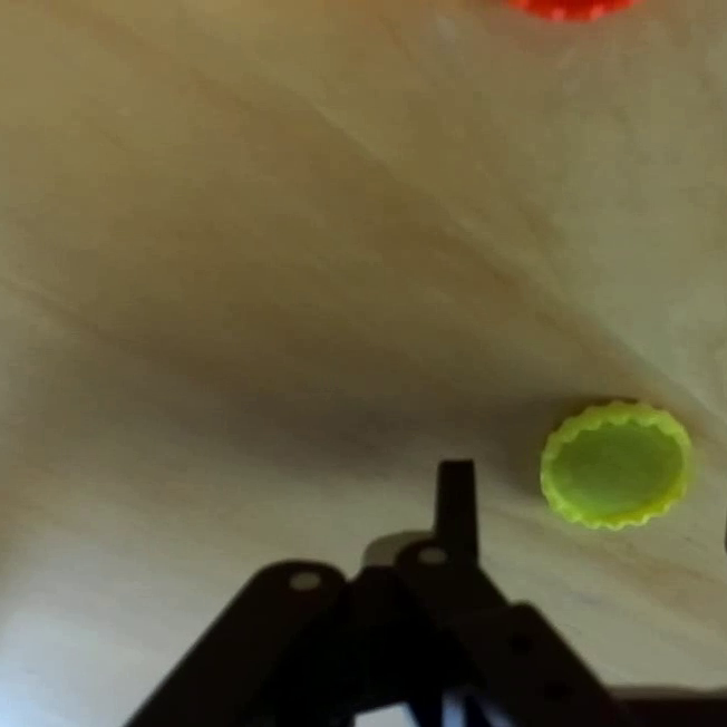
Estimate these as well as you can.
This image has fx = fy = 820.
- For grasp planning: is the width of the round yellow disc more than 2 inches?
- nope
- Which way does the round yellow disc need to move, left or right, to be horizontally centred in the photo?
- left
